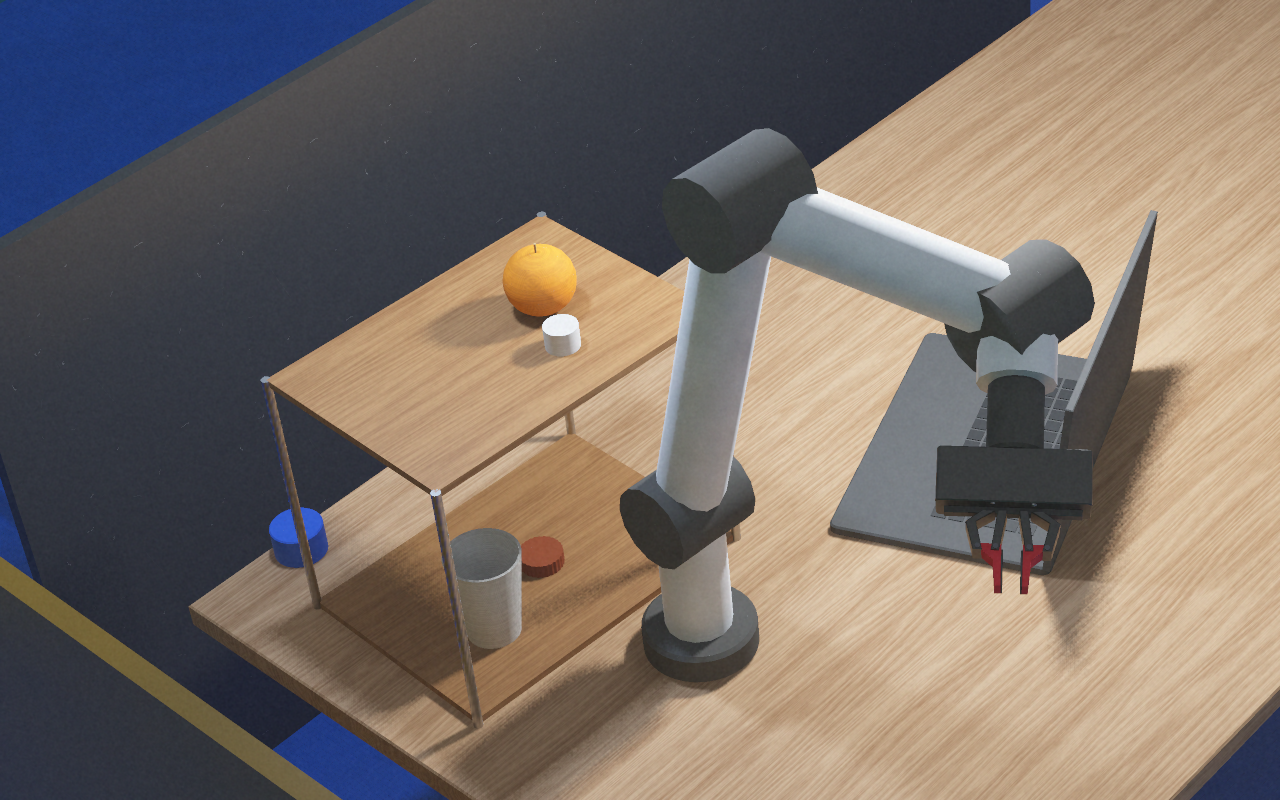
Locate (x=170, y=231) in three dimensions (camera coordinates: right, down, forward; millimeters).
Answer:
(-533, -191, 2858)

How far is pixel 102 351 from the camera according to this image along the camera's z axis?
9.356ft

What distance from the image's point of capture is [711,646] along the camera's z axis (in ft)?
8.201

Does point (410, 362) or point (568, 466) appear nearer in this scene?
point (410, 362)

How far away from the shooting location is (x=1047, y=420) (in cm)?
276.0

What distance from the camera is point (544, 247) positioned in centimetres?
247.9

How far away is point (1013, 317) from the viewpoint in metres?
2.134

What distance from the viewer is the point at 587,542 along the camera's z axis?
2.678m

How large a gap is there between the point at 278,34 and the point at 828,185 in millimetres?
1952

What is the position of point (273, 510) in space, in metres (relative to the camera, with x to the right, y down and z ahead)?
(-0.461, 0.139, 3.165)

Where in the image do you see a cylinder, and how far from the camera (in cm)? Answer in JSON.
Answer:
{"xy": [289, 539], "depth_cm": 268.1}

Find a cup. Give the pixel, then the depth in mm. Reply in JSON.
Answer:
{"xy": [489, 585], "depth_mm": 2495}

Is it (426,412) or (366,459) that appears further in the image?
(366,459)

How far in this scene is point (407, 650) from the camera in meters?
2.573

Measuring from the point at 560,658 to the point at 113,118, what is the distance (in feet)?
7.928

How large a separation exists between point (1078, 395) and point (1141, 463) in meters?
0.289

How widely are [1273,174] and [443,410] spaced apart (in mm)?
1239

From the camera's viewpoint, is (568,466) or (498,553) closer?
(498,553)

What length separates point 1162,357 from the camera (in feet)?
9.348
